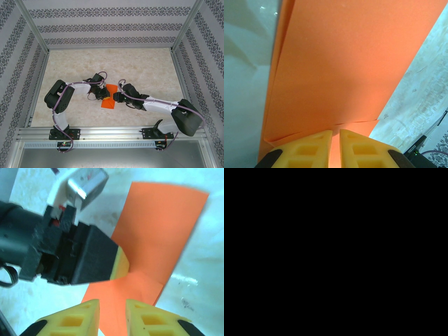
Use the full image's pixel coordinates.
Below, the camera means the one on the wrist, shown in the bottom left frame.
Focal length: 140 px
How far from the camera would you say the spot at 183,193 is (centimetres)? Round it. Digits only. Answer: 15
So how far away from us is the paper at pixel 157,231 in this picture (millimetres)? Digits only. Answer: 159
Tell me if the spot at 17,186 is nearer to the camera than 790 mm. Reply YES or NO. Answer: YES.
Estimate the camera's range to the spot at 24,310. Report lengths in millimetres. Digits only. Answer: 290
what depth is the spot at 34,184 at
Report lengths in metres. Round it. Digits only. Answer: 0.38
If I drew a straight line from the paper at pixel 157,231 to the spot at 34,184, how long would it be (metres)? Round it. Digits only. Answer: 0.39
